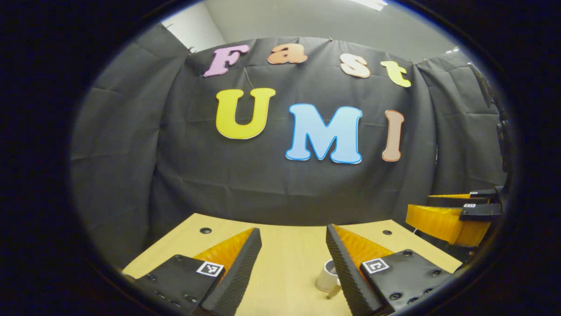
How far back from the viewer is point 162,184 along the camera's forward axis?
2.214 feet

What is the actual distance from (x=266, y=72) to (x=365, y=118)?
1.777 ft

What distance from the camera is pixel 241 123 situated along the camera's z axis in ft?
2.138

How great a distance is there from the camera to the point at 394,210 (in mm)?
662

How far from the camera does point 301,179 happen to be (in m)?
0.664

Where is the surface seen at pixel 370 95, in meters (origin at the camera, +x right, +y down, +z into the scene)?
(0.448, -0.370, 0.598)

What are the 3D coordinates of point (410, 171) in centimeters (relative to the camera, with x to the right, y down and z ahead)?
(71.9, 7.3, 59.1)

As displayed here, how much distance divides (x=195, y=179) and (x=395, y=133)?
3.510ft

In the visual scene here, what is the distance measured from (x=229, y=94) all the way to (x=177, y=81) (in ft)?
1.359

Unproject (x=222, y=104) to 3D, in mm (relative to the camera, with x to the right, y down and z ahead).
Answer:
(-278, -294, 638)

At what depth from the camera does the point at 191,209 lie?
0.692m

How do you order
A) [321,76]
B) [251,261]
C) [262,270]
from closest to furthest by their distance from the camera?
[251,261]
[262,270]
[321,76]

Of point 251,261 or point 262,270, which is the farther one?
point 262,270

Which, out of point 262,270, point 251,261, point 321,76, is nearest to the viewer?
point 251,261

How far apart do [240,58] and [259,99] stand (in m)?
0.326

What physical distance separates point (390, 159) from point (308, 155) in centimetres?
43.1

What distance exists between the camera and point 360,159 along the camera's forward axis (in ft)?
2.065

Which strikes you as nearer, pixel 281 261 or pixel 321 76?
pixel 281 261

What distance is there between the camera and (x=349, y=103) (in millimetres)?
617

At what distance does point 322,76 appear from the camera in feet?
1.983

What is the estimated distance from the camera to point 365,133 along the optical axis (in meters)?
0.619

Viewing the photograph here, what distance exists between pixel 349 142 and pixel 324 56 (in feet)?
1.759

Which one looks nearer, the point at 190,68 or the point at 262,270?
the point at 262,270
